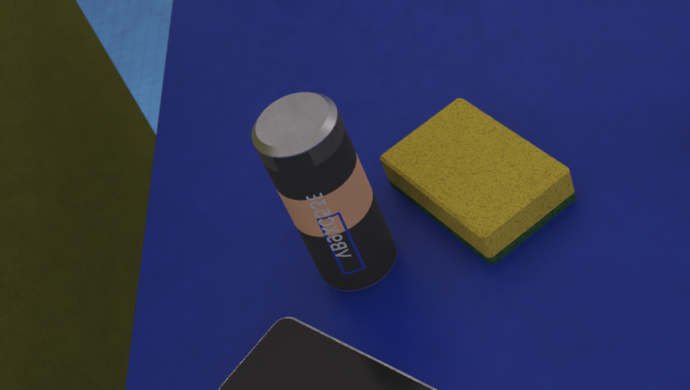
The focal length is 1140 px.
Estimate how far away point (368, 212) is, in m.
0.698
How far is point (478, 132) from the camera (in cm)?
75.8
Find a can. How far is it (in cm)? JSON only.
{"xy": [325, 189], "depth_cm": 66.7}
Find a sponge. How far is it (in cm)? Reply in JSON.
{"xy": [478, 179], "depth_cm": 72.9}
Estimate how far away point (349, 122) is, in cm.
85.2
